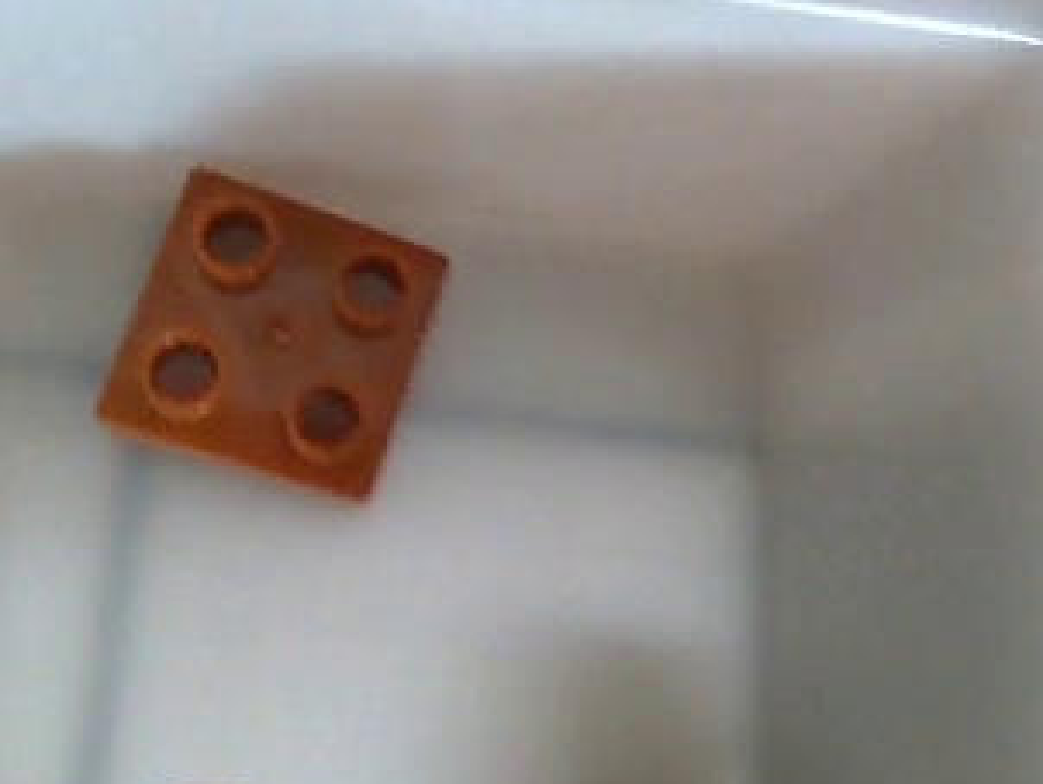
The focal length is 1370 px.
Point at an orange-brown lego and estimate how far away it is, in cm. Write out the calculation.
Pixel: (278, 322)
Endpoints: (142, 292), (406, 384)
Size in pixels = √((406 − 142)² + (384 − 292)²) = 280 px
Actual size ≈ 3.1 cm
Distance = focal length × actual size / size in pixels = 1370 × 3.1 / 280 = 15.2 cm
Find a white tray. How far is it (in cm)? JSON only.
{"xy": [761, 543], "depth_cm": 18.6}
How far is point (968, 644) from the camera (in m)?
0.132
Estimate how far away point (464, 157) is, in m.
0.159
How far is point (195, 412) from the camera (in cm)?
15.0
